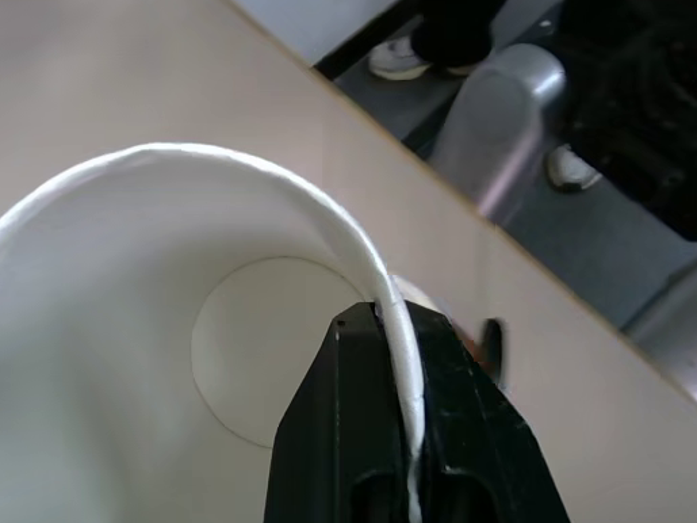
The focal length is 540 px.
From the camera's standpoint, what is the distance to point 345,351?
2.74 inches

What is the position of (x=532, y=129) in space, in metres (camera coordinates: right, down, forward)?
(0.139, -0.100, 0.413)

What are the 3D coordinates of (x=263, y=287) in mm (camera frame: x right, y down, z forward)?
(-22, 7, 135)

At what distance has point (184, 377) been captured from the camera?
13.4cm

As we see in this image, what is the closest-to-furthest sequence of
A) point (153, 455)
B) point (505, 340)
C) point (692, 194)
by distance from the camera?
1. point (153, 455)
2. point (505, 340)
3. point (692, 194)

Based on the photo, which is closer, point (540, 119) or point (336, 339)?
point (336, 339)

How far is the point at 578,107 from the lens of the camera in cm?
41.3

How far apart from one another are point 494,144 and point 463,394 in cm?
39.1

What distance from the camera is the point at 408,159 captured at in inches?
12.20

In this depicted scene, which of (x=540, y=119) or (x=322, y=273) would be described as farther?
(x=540, y=119)

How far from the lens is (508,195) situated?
44.4cm

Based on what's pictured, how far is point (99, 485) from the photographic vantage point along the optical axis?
0.099 meters

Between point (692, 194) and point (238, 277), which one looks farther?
point (692, 194)

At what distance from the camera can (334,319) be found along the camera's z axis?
76mm

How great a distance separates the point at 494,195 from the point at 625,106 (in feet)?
0.361

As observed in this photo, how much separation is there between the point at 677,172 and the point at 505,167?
116 mm

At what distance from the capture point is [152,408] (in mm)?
123

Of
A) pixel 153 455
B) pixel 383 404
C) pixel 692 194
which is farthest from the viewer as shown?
pixel 692 194

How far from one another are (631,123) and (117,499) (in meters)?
0.397

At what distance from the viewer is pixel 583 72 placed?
0.395 m

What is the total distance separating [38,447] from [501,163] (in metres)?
0.398

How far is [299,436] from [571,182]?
41.58 inches

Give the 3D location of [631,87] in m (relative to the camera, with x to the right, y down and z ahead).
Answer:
(0.189, -0.117, 0.368)
